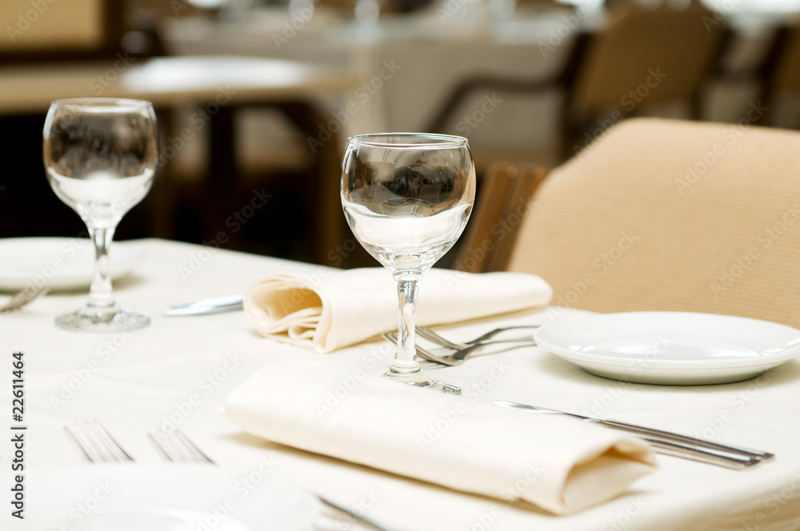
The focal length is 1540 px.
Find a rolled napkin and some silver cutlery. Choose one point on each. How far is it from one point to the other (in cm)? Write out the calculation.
Rolled napkin: pixel (438, 434), depth ≈ 80.6 cm
Silver cutlery: pixel (667, 441), depth ≈ 85.2 cm
Gap in the image plane ≈ 12.8 cm
Depth gap = 85.2 - 80.6 = 4.6 cm
Total distance = sqrt(gap in the image plane^2 + depth gap^2) = sqrt(12.8^2 + 4.6^2) = 13.6 cm
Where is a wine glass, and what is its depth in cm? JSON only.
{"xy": [408, 217], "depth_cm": 93.1}
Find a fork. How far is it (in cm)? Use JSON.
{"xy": [456, 354], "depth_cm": 105.5}
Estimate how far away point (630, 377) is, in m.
0.981
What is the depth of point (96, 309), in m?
1.164
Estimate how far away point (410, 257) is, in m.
0.952
